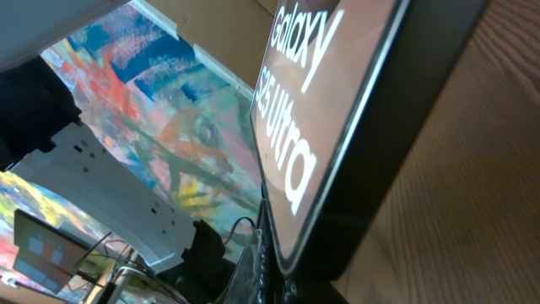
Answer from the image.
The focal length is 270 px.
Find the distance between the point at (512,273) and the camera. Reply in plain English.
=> In camera coordinates, the point at (512,273) has a depth of 21.0 centimeters.
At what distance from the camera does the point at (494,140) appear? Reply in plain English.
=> From the viewpoint of this photo, the point at (494,140) is 28.2 centimeters away.
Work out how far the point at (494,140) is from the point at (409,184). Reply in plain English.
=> The actual distance between the point at (494,140) and the point at (409,184) is close to 9.6 centimeters.
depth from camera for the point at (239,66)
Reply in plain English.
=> The distance from the camera to the point at (239,66) is 79.1 centimeters.
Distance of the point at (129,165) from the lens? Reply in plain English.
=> The range from the camera to the point at (129,165) is 118.9 centimeters.
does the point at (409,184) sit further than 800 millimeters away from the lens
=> no
